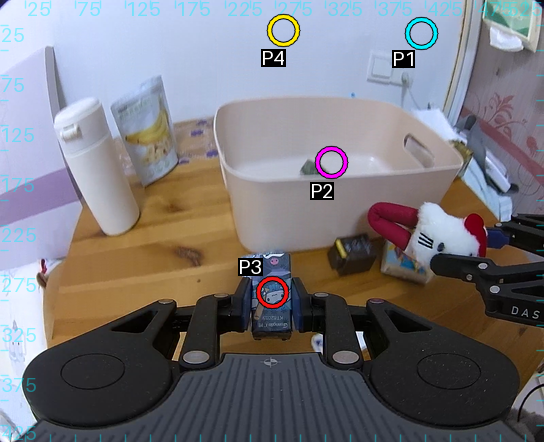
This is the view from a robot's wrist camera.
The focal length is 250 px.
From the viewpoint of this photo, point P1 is 49.6 cm away.
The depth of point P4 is 45.5 cm.
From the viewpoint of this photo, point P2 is 41.8 cm away.
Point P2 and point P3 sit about 33.5 cm from each other.
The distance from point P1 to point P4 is 44.2 cm.
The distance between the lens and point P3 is 13.3 cm.
